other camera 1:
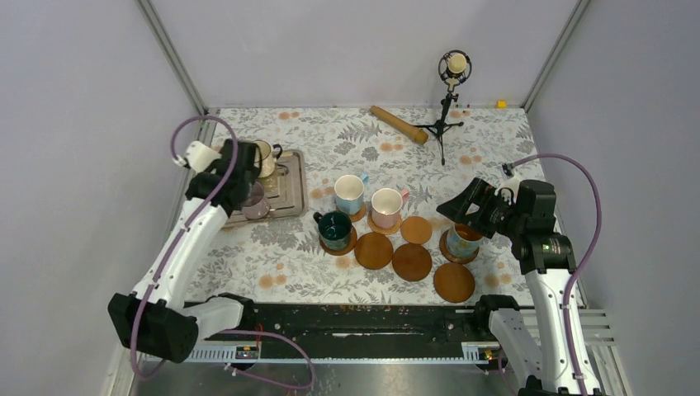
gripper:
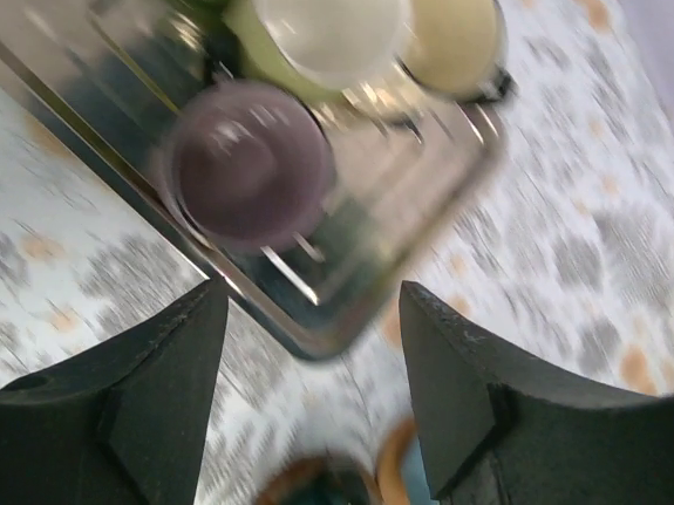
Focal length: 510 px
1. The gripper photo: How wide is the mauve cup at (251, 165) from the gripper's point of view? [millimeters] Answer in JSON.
{"answer_mm": 90}
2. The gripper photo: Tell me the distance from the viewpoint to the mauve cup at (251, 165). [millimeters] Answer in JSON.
{"answer_mm": 269}
